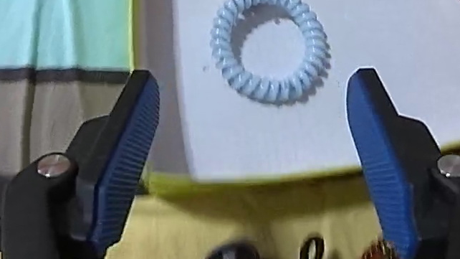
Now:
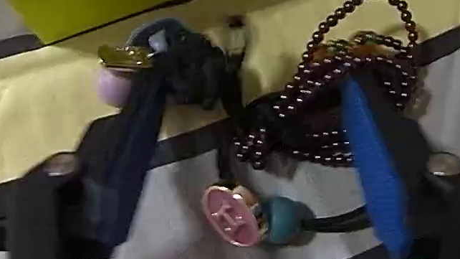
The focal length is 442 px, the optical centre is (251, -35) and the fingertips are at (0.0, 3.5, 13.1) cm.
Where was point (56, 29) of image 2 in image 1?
[170, 191]
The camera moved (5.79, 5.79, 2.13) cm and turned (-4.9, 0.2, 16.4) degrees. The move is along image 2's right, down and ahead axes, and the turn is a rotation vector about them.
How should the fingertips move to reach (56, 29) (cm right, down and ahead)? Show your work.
Same point in image 1: (170, 191)
Lens distortion: too large to triangulate
Estimated depth ≈ 13.6 cm
Right of the camera ≈ -6.5 cm
Down from the camera ≈ 2.1 cm
Offset = (right, down, depth) - fingertips = (-6.5, 2.1, 13.6) - (0.0, 3.5, 13.1) = (-6.5, -1.4, 0.5) cm
If I closed now, would that point be between the fingertips? no
